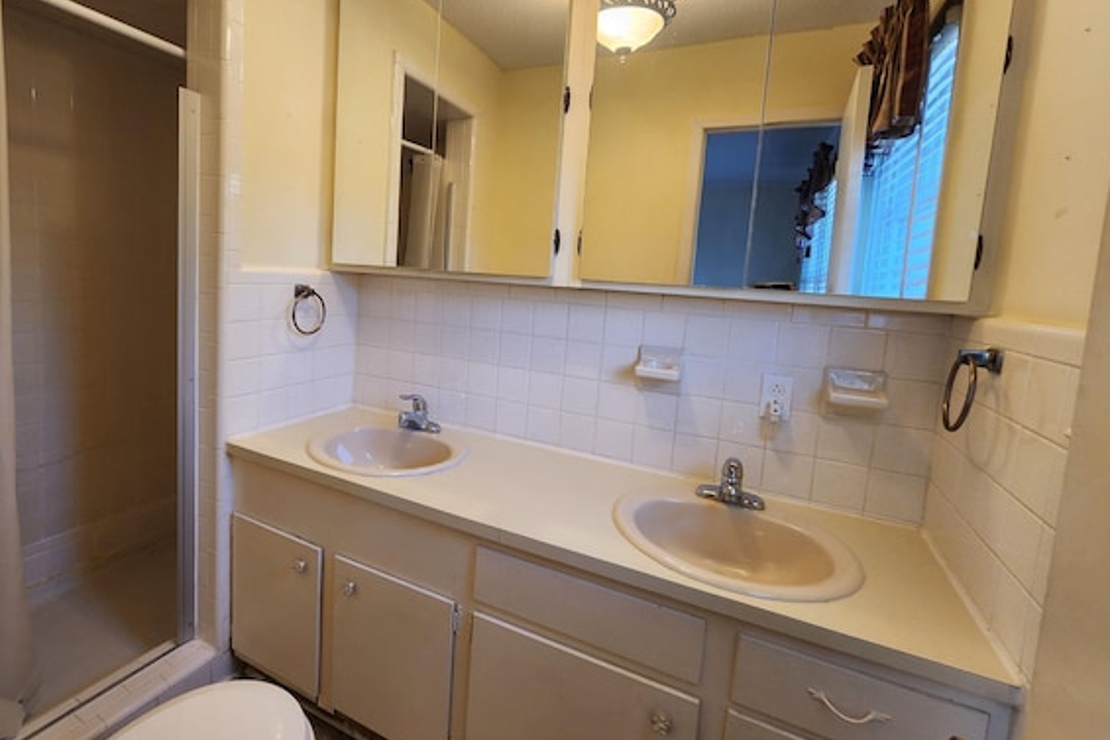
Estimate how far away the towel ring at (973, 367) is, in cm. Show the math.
Edge pixels: (1000, 349), (943, 428)
Actual size ~ 17.0 cm
Size in pixels = sqrt((1000 - 943)**2 + (428 - 349)**2) = 97 px
Focal length ~ 510 px
Distance from the camera = focal length * actual size / size in pixels = 510 * 17.0 / 97 = 89.4 cm
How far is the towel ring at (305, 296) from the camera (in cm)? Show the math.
Edge pixels: (308, 284), (308, 336)
Actual size ~ 17.2 cm
Size in pixels = 336 - 284 = 52 px
Distance from the camera = focal length * actual size / size in pixels = 510 * 17.2 / 52 = 168.7 cm
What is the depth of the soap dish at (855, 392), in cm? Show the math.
Edge pixels: (823, 387), (887, 392)
Actual size ~ 14.9 cm
Size in pixels = sqrt((887 - 823)**2 + (392 - 387)**2) = 64 px
Distance from the camera = focal length * actual size / size in pixels = 510 * 14.9 / 64 = 118.7 cm
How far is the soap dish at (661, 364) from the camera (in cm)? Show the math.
Edge pixels: (634, 364), (682, 364)
Actual size ~ 13.1 cm
Size in pixels = 682 - 634 = 48 px
Distance from the camera = focal length * actual size / size in pixels = 510 * 13.1 / 48 = 139.2 cm
